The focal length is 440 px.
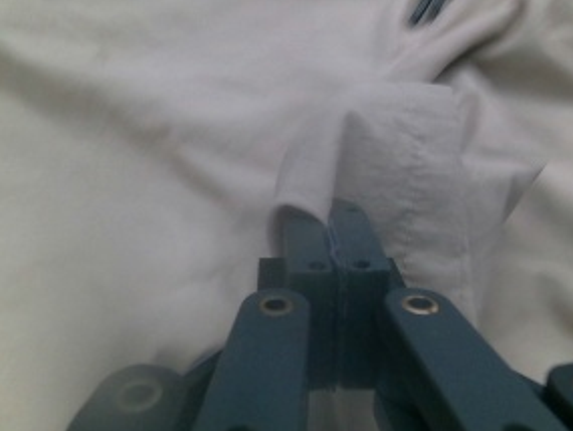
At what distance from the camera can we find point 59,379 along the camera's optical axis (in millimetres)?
149

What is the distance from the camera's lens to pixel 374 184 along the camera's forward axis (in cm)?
14.2

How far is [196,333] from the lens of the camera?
6.43 inches

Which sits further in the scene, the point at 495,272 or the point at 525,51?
the point at 525,51

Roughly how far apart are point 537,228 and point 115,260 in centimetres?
19.1

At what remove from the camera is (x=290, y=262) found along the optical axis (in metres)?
0.086

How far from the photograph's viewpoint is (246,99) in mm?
244

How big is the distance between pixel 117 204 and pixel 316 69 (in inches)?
5.71

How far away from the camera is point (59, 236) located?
0.181m

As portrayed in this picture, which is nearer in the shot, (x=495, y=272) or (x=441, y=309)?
(x=441, y=309)

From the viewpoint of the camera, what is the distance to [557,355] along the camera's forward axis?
0.170 metres

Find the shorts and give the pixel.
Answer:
[399,156]

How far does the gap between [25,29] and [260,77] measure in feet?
0.497

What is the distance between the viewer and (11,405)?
14.3 cm

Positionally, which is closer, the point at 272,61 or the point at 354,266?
the point at 354,266

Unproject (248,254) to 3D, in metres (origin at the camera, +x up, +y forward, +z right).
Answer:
(-0.016, 0.185, -0.016)

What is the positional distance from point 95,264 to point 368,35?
0.228 meters

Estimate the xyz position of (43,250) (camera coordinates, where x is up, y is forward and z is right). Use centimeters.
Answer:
(-1.4, 17.7, -9.9)
